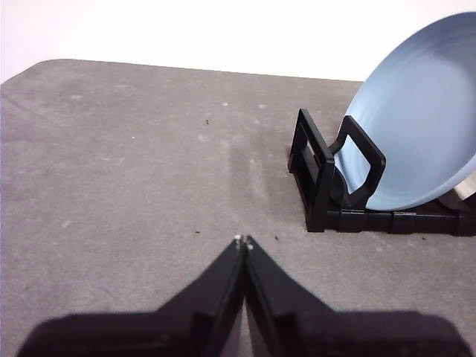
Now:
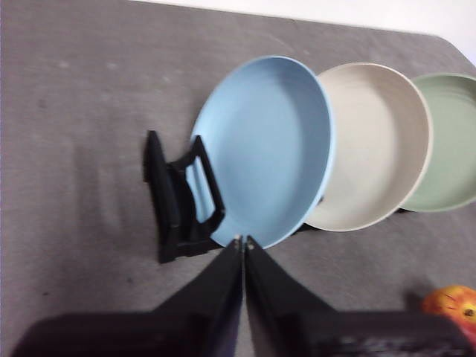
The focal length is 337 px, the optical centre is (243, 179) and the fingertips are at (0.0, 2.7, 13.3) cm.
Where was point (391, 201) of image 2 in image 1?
out of view
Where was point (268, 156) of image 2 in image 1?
[432, 121]
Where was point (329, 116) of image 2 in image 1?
out of view
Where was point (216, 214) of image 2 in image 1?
[374, 171]
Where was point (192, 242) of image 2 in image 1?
[343, 211]
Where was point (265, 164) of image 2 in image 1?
[429, 130]
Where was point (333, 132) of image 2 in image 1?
out of view
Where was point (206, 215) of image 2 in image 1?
[359, 184]
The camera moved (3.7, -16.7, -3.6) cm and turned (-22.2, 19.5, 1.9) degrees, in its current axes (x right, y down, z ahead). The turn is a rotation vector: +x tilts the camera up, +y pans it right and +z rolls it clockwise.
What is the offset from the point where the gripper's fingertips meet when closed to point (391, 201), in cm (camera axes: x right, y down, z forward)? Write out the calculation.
Match in image 1: out of view, so can't triangulate
Estimated depth ~ 35.2 cm
Right of the camera = (x - centre x) * depth / focal length = (391 - 243) * 35.2 / 337 = 15.5 cm
Down from the camera = (y - centre y) * depth / focal length = (201 - 179) * 35.2 / 337 = 2.3 cm
From the fingertips = (right, down, depth) - fingertips = (15.5, 2.3, 35.2) - (0.0, 2.7, 13.3) = (15.5, -0.4, 21.9) cm
Is that point where the fingertips would close? no
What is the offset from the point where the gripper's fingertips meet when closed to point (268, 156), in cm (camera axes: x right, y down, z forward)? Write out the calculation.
Match in image 1: (432, 121)
Lens distortion: small
Corrected for the turn = (432, 121) rotated by (22.2, -19.5, -1.9) degrees = (312, -19)
Parallax in y = -19 - 156 = -175 px
Pixels from centre = -19 - 179 = -198 px
Depth = (focal length * move down - pixels from centre * move ahead) / parallax = (337 * (-16.7) - (-198) * (-3.6)) / (-175) = (-5627.9 - 712.8) / (-175) = -6340.7 / (-175) = 36.2 cm
Right of the camera = (x - centre x) * depth / focal length = (268 - 243) * 36.2 / 337 = 2.7 cm
Down from the camera = (y - centre y) * depth / focal length = (156 - 179) * 36.2 / 337 = -2.5 cm
From the fingertips = (right, down, depth) - fingertips = (2.7, -2.5, 36.2) - (0.0, 2.7, 13.3) = (2.7, -5.2, 22.9) cm
Is that point where the fingertips would close? no
